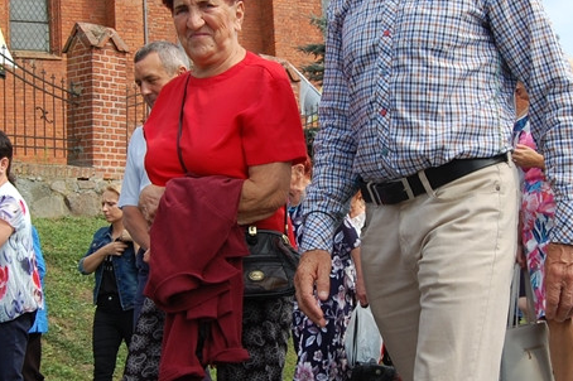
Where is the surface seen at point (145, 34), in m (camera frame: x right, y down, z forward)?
(-3.76, -4.17, 28.23)

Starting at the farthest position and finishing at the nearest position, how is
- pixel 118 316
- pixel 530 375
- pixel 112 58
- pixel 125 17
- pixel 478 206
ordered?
pixel 125 17 > pixel 112 58 > pixel 118 316 > pixel 530 375 > pixel 478 206

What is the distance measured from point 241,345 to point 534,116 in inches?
48.0

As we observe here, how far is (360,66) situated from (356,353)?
15.0 ft

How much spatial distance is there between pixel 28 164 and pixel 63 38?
12.1 meters

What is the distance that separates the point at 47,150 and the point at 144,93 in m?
13.2

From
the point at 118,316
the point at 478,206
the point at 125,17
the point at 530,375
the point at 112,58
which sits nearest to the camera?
the point at 478,206

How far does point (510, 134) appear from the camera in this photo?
3.28m

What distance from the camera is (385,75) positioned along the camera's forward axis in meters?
3.22

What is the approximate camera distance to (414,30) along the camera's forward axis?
126 inches

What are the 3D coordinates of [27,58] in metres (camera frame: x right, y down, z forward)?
(-6.51, -3.31, 26.51)

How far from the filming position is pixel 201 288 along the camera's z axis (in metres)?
3.49

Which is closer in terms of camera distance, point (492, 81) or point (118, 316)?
point (492, 81)

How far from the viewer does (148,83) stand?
211 inches

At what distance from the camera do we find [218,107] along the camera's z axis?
3.69 m

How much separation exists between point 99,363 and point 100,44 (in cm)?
1103

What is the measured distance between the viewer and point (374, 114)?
324 centimetres

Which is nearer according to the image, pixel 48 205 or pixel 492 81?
pixel 492 81

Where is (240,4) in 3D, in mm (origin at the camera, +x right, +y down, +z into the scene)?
(-172, -696, 3943)

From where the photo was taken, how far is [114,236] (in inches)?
303

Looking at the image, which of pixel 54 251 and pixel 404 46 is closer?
pixel 404 46

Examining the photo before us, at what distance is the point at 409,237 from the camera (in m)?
3.15

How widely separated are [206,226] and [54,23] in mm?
25915
